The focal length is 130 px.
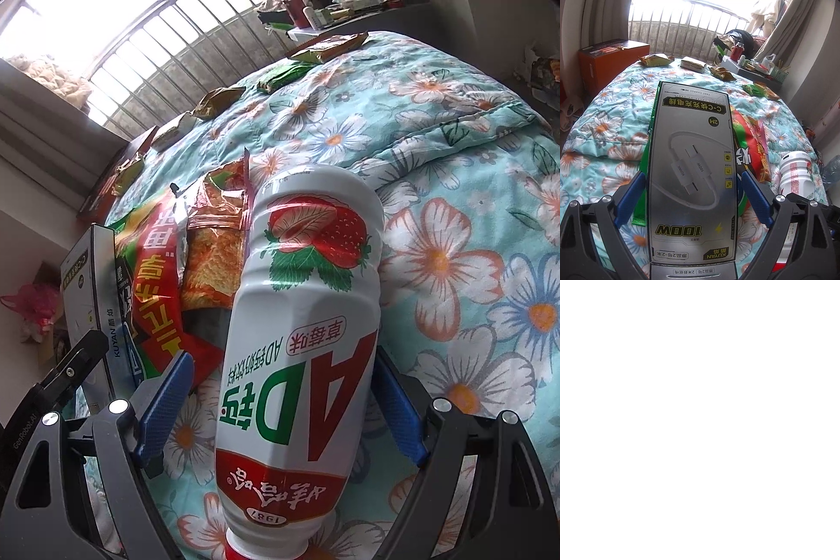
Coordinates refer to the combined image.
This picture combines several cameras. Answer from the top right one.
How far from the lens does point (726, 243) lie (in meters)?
0.09

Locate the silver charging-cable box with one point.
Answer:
[691, 164]

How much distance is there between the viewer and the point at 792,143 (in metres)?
0.27

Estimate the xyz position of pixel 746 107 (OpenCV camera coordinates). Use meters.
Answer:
(0.117, -0.081, 0.309)

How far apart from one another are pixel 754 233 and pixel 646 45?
42.44 inches

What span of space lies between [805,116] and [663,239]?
190.8cm

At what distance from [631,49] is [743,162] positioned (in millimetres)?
920

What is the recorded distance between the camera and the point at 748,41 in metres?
1.15

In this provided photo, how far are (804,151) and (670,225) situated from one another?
0.36 m

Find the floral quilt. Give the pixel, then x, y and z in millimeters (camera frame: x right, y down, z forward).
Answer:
(592, 137), at (-157, -2, 146)

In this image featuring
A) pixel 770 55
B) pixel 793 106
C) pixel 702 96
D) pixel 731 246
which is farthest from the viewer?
pixel 793 106

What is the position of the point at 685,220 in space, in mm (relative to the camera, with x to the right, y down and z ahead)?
(-11, 67, 95)

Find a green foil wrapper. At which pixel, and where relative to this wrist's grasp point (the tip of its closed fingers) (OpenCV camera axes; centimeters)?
(641,211), offset (-5.7, 4.6, -1.2)

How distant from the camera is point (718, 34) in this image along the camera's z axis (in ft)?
5.38

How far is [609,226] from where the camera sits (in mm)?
45

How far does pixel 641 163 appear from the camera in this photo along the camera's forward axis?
0.466 feet

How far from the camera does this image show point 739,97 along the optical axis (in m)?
0.32

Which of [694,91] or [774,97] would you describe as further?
[774,97]

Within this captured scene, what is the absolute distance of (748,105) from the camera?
31.3cm

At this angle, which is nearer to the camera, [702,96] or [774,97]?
[702,96]
